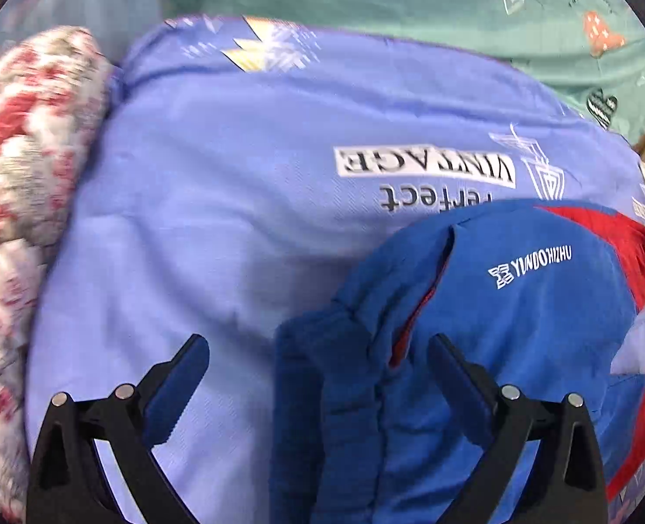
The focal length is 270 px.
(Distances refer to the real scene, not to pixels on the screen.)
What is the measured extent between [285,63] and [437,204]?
22.0 cm

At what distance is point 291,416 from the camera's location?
0.403 ft

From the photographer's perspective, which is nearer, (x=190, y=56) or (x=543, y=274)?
(x=543, y=274)

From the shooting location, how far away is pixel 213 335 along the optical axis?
151mm

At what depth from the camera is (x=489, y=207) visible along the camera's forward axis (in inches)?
6.84

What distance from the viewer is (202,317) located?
0.507ft

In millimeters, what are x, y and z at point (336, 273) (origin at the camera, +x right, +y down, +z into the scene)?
(9, 7, 172)

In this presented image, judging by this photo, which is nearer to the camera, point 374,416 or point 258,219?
point 374,416

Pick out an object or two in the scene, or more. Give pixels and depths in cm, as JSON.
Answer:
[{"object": "bedcover", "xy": [229, 201], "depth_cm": 18.2}, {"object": "blue waistband", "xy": [325, 397], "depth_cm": 12.4}]

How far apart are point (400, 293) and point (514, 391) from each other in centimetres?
9.0

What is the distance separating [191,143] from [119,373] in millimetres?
193

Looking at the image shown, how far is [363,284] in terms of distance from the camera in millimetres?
147

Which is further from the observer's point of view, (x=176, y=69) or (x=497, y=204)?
(x=176, y=69)

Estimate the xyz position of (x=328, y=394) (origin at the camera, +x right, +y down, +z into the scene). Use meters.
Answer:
(0.003, 0.067, 0.124)

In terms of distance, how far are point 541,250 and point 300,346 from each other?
19.6 cm

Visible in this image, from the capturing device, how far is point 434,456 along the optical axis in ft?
0.352

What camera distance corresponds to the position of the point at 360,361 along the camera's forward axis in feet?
0.432

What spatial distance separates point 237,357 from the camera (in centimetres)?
14.7
